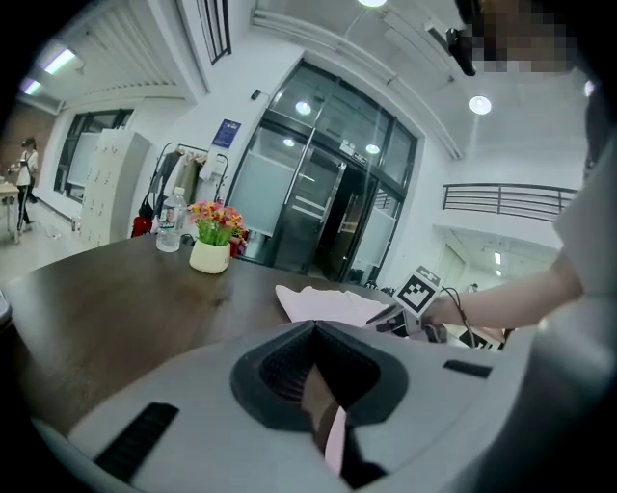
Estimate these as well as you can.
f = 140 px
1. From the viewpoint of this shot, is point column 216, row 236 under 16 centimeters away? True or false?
false
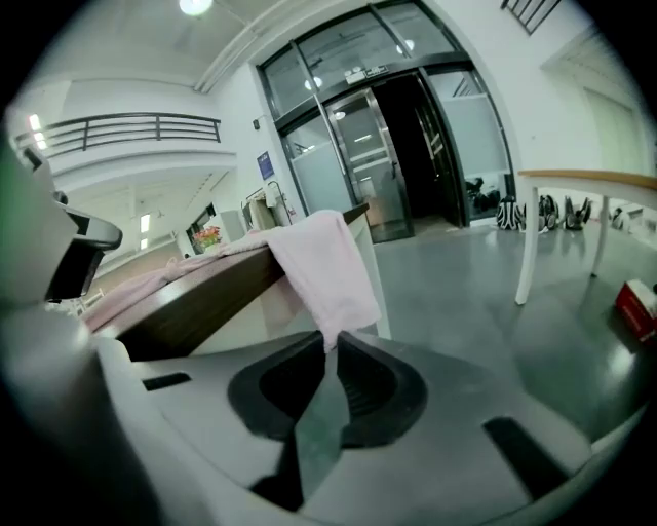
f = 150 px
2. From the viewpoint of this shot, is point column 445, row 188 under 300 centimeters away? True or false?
true
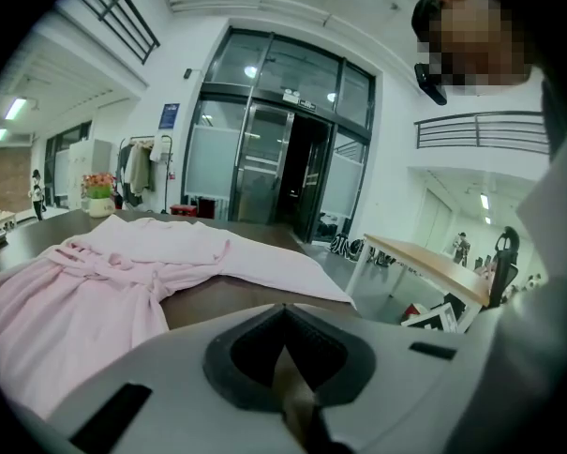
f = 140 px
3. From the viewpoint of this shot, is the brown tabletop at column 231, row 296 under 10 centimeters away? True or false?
false
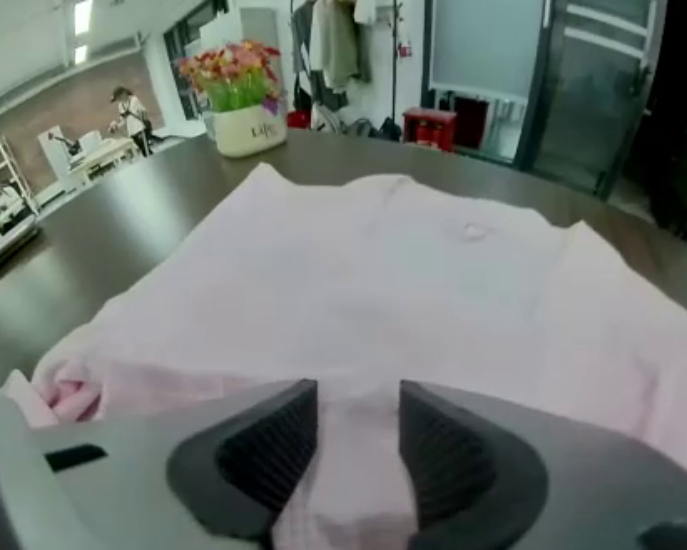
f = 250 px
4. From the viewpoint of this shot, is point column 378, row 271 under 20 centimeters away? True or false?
true
